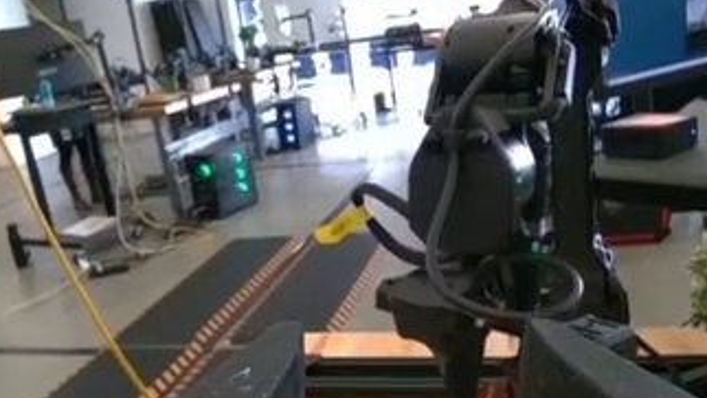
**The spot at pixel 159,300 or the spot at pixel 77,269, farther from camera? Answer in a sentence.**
Between the spot at pixel 159,300 and the spot at pixel 77,269, the one lying at greater depth is the spot at pixel 77,269.

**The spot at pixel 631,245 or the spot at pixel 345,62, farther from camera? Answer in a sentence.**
Between the spot at pixel 631,245 and the spot at pixel 345,62, the one lying at greater depth is the spot at pixel 345,62.

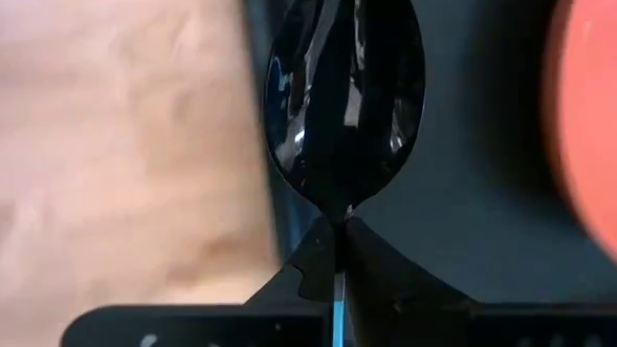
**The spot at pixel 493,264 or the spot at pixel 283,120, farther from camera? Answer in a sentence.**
Between the spot at pixel 493,264 and the spot at pixel 283,120, the one lying at greater depth is the spot at pixel 493,264.

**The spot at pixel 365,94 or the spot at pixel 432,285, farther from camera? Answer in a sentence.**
Between the spot at pixel 365,94 and the spot at pixel 432,285, the one lying at greater depth is the spot at pixel 365,94.

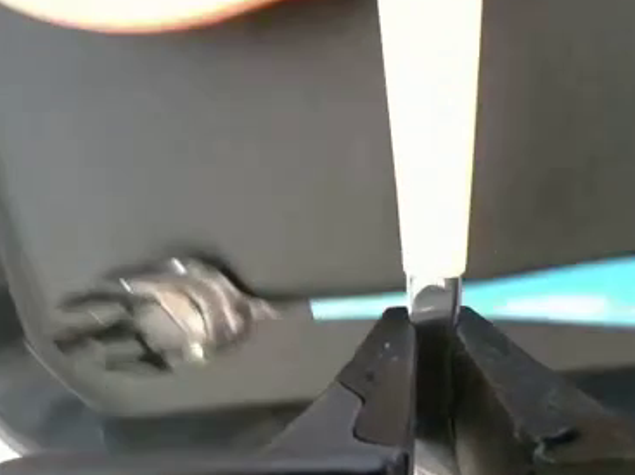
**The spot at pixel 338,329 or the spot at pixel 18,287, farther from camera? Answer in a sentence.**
Between the spot at pixel 338,329 and the spot at pixel 18,287, the one lying at greater depth is the spot at pixel 18,287.

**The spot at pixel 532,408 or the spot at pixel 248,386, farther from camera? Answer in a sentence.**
Between the spot at pixel 532,408 and the spot at pixel 248,386, the one lying at greater depth is the spot at pixel 248,386.

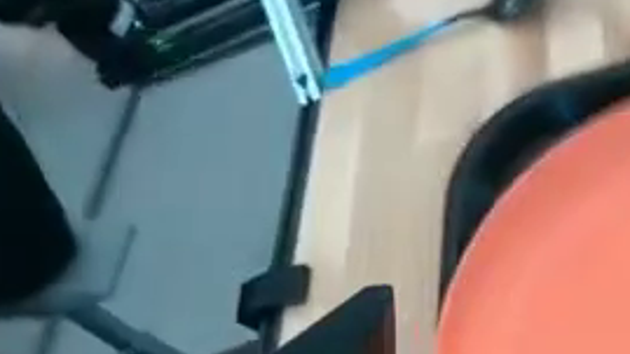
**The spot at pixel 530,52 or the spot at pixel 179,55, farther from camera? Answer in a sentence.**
Between the spot at pixel 530,52 and the spot at pixel 179,55, the one lying at greater depth is the spot at pixel 179,55.

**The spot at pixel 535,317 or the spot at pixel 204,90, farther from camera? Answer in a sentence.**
Between the spot at pixel 535,317 and the spot at pixel 204,90, the one lying at greater depth is the spot at pixel 204,90.

